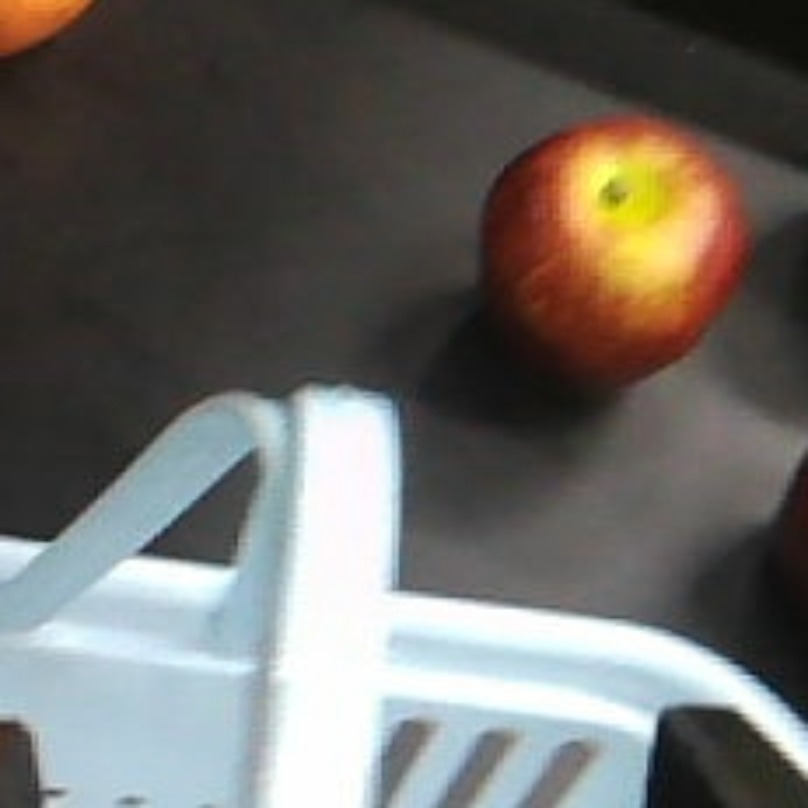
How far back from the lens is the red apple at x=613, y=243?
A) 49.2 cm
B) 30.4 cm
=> A) 49.2 cm
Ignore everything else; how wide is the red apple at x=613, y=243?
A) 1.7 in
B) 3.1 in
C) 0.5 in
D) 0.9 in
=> B) 3.1 in
